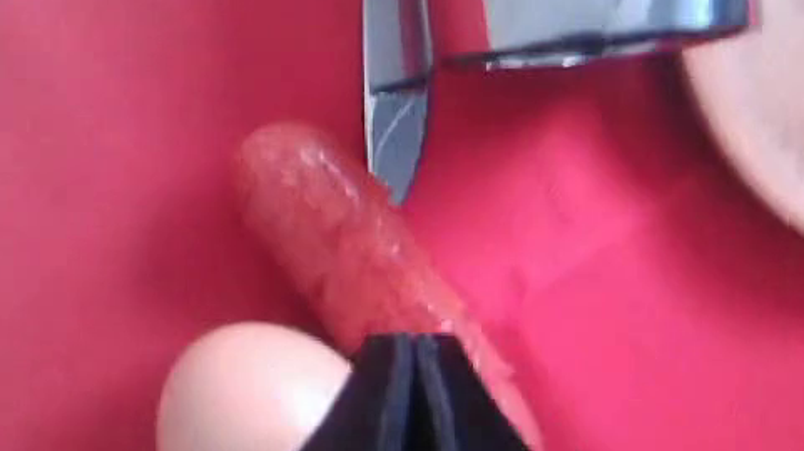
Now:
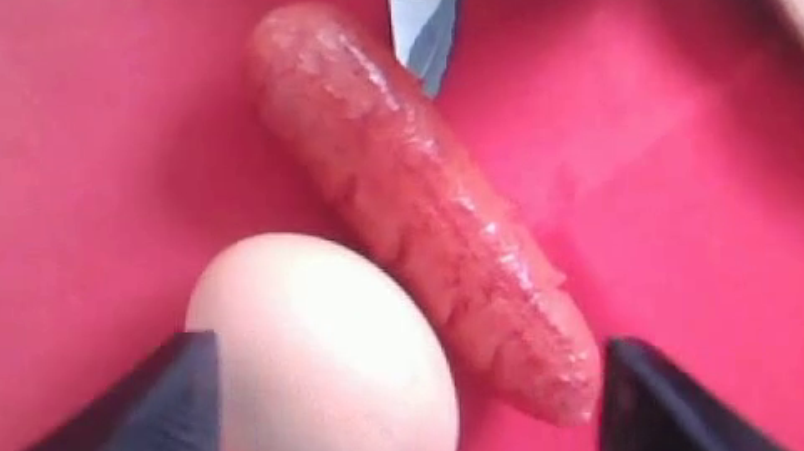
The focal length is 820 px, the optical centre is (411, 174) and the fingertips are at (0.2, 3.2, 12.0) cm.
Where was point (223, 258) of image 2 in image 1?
[202, 346]
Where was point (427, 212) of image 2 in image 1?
[389, 310]
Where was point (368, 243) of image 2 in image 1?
[334, 334]
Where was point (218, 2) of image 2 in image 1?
[209, 110]
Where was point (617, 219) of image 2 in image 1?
[563, 316]
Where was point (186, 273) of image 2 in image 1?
[164, 353]
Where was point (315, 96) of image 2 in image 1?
[294, 205]
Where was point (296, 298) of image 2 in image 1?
[268, 389]
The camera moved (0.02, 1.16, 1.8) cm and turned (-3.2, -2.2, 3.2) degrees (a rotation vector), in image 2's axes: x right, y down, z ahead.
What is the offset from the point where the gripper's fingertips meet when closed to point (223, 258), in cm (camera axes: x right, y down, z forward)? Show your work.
Same point in image 1: (202, 346)
Lens distortion: small
Corrected for the turn = (202, 346) rotated by (3.2, 2.2, -3.2) degrees = (246, 308)
Shift in y = 308 − 258 = 50 px
Pixels from centre = 308 − 174 = 134 px
Depth = (focal length × move down − pixels from centre × move ahead) ÷ shift = (820 × 1.16 − 134 × 1.8) ÷ 50 = (951.2 − 241.2) ÷ 50 = 710 ÷ 50 = 14.2 cm
Right of the camera = (x − centre x) × depth ÷ focal length = (223 − 411) × 14.2 ÷ 820 = -3.3 cm
Down from the camera = (y − centre y) × depth ÷ focal length = (258 − 174) × 14.2 ÷ 820 = 1.5 cm
Offset = (right, down, depth) − fingertips = (-3.3, 1.5, 14.2) − (0.2, 3.2, 12.0) = (-3.5, -1.7, 2.2) cm
Between the fingers? no
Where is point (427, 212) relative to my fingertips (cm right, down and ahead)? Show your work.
Same point in image 1: (389, 310)
Lens distortion: small
Corrected for the turn = (389, 310) rotated by (3.2, 2.2, -3.2) degrees = (427, 263)
Shift in y = 263 − 212 = 51 px
Pixels from centre = 263 − 174 = 89 px
Depth = (focal length × move down − pixels from centre × move ahead) ÷ shift = (820 × 1.16 − 89 × 1.8) ÷ 51 = (951.2 − 160.2) ÷ 51 = 791 ÷ 51 = 15.5 cm
Right of the camera = (x − centre x) × depth ÷ focal length = (427 − 411) × 15.5 ÷ 820 = 0.3 cm
Down from the camera = (y − centre y) × depth ÷ focal length = (212 − 174) × 15.5 ÷ 820 = 0.7 cm
Offset = (right, down, depth) − fingertips = (0.3, 0.7, 15.5) − (0.2, 3.2, 12.0) = (0.1, -2.5, 3.5) cm
Between the fingers? no
